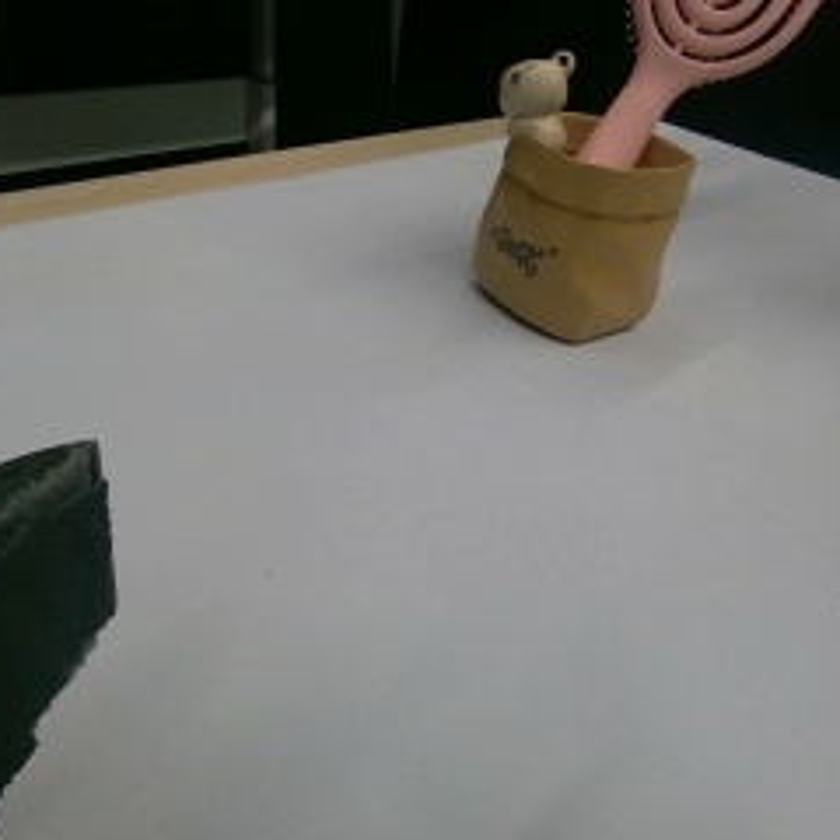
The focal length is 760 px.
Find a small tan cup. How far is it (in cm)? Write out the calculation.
Location: (579, 218)
Endpoints: (488, 199), (661, 254)
Apparent span = √((661 - 488)² + (254 - 199)²) = 182 px
Physical span ≈ 7.7 cm
Distance from the camera = focal length · physical span / apparent span = 760 · 7.7 / 182 = 32.2 cm
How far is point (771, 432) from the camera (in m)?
0.30
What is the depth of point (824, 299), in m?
0.41
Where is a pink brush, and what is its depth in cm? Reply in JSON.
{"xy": [708, 40], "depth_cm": 30.4}
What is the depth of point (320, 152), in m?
0.58
